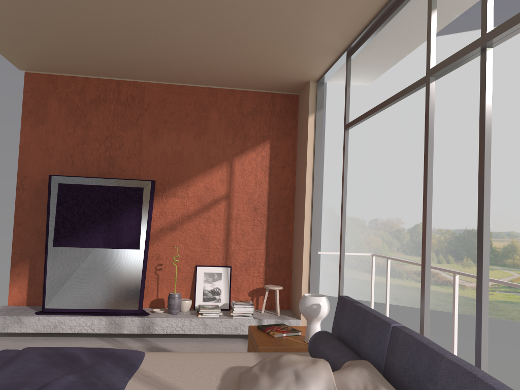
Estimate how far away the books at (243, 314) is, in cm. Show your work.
Endpoints: (230, 314), (253, 314)
Actual size ≈ 27.5 cm
Apparent size = 253 − 230 = 23 px
Focal length ≈ 450 px
Distance from the camera = focal length × actual size / apparent size = 450 × 27.5 / 23 = 538.0 cm
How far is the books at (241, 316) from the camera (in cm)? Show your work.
Endpoints: (230, 314), (253, 316)
Actual size ≈ 27.8 cm
Apparent size = √((253 − 230)² + (316 − 314)²) = 23 px
Distance from the camera = focal length × actual size / apparent size = 450 × 27.8 / 23 = 543.9 cm
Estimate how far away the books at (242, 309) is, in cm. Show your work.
Endpoints: (231, 310), (254, 309)
Actual size ≈ 27.8 cm
Apparent size = √((254 − 231)² + (310 − 309)²) = 23 px
Distance from the camera = focal length × actual size / apparent size = 450 × 27.8 / 23 = 543.9 cm
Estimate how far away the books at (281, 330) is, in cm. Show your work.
Endpoints: (257, 326), (301, 334)
Actual size ≈ 35.2 cm
Apparent size = √((301 − 257)² + (334 − 326)²) = 45 px
Distance from the camera = focal length × actual size / apparent size = 450 × 35.2 / 45 = 352.0 cm
